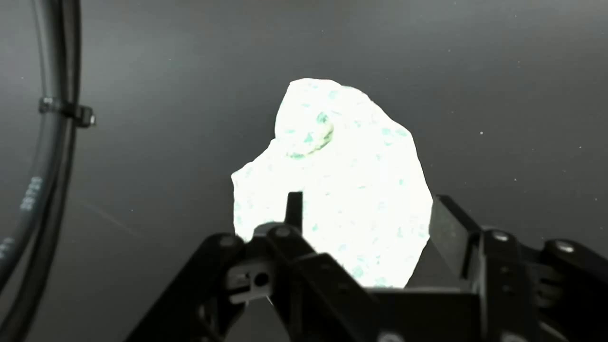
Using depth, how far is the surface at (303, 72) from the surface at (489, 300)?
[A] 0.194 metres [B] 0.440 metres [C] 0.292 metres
C
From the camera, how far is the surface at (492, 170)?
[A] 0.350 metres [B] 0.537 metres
A
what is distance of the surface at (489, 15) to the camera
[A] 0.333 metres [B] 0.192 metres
A
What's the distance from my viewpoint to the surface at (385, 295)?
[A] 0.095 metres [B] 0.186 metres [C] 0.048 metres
A
